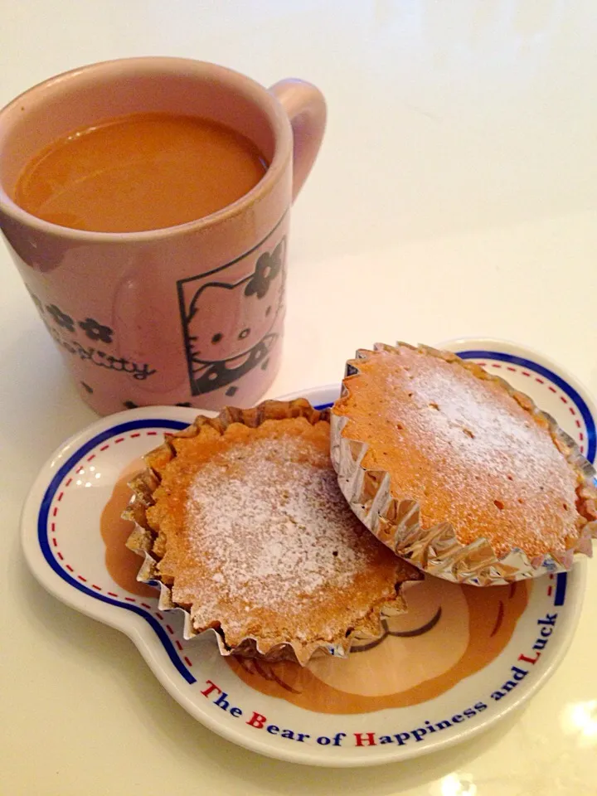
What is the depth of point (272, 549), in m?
0.203
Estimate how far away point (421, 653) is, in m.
0.196
